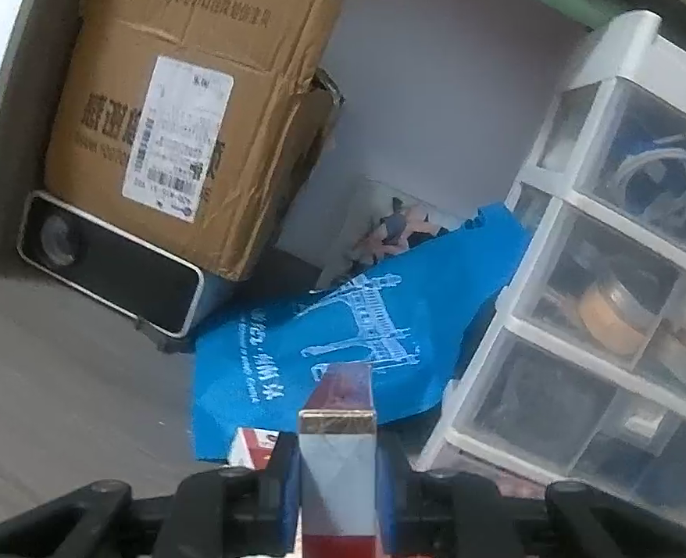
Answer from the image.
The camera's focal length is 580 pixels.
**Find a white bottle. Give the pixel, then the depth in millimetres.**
white bottle not found

**Between the small red box at (337, 488) and the surface at (187, 305), how far is it (millimetres)? A rough figure will do. Just the number.**
405

